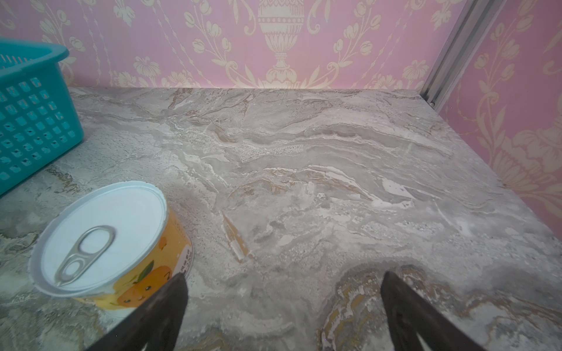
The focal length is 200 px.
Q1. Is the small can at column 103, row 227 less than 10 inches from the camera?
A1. yes

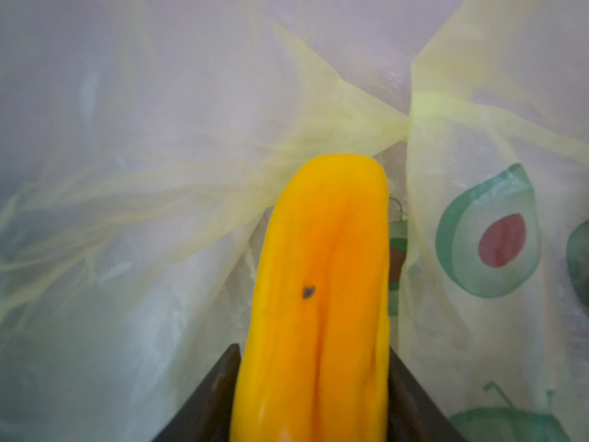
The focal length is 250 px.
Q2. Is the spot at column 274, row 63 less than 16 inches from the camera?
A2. yes

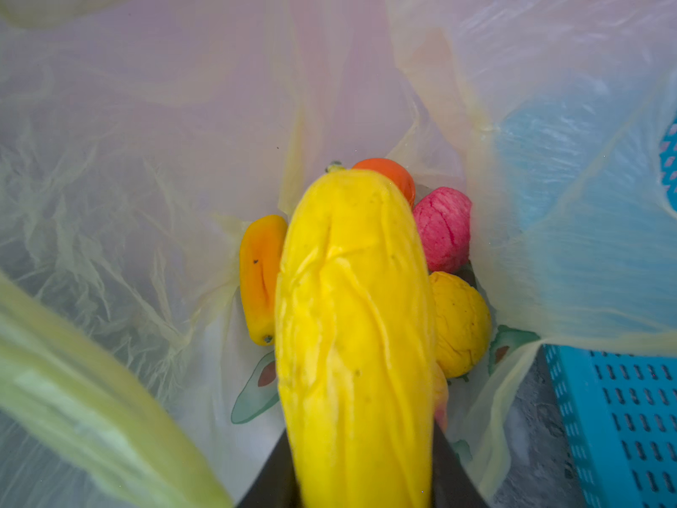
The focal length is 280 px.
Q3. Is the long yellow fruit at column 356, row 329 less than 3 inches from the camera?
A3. yes

